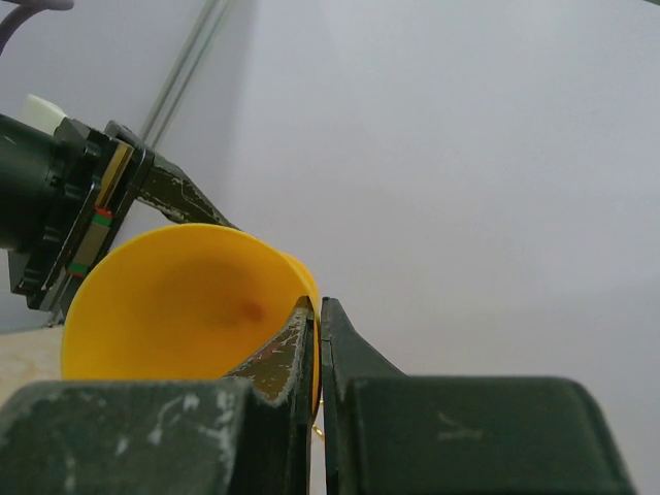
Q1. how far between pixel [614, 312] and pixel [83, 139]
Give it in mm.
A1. Around 664mm.

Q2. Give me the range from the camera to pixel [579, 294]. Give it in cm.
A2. It's 58cm away.

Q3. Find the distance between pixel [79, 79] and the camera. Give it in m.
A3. About 0.63m.

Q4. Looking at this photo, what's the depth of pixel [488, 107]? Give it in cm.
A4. Around 63cm.

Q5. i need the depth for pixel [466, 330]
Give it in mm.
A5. About 626mm.

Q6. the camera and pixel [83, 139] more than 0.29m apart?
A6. no

